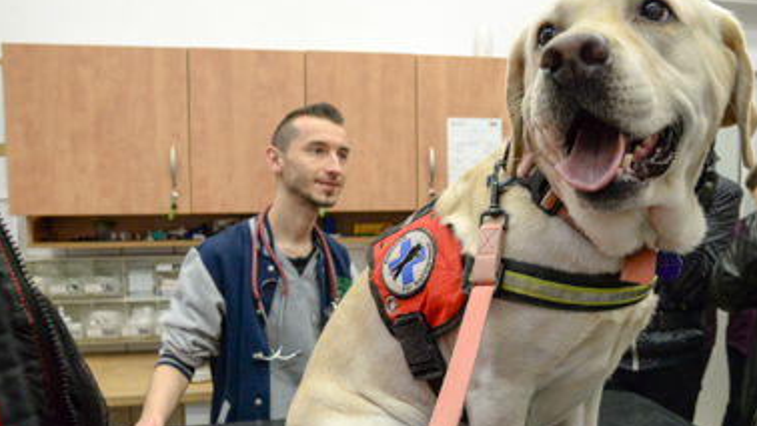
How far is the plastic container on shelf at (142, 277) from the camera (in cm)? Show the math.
Edges: (140, 261), (140, 298)
Actual size ~ 22.5 cm
Size in the image = 298 - 261 = 37 px
Focal length ~ 600 px
Depth = focal length * actual size / size in the image = 600 * 22.5 / 37 = 364.9 cm
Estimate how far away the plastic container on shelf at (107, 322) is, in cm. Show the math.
Edges: (85, 323), (123, 323)
Actual size ~ 22.5 cm
Size in the image = 123 - 85 = 38 px
Depth = focal length * actual size / size in the image = 600 * 22.5 / 38 = 355.3 cm
